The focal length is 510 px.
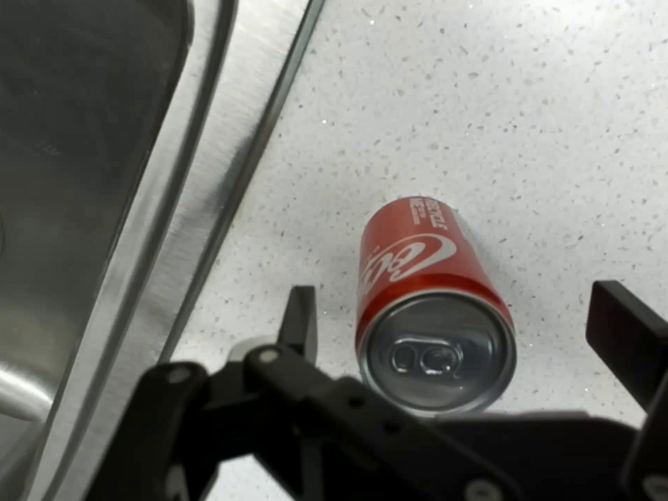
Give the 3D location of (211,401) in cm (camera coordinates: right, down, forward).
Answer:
(-2.6, 3.3, 11.2)

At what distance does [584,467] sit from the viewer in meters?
0.084

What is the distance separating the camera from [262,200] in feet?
0.883

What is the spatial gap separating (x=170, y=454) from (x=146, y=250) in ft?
0.668

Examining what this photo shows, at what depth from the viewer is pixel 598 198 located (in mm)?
259

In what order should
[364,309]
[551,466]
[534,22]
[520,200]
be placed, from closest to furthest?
[551,466]
[364,309]
[534,22]
[520,200]

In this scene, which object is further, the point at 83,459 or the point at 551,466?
the point at 83,459

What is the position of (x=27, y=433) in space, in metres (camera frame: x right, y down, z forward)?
(-0.244, 0.147, 0.419)

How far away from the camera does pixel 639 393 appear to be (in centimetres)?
13.0

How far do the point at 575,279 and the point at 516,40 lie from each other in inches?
5.14

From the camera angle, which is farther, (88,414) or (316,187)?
(88,414)

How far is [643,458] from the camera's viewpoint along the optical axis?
0.074m

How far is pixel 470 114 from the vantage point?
24.8 centimetres

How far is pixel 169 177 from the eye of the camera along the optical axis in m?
0.260

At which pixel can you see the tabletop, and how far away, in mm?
(568, 160), 253 mm

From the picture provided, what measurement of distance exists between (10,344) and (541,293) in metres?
0.418

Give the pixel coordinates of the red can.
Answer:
(426, 271)

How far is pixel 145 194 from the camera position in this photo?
0.266 meters

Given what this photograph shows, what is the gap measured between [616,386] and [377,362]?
0.200m
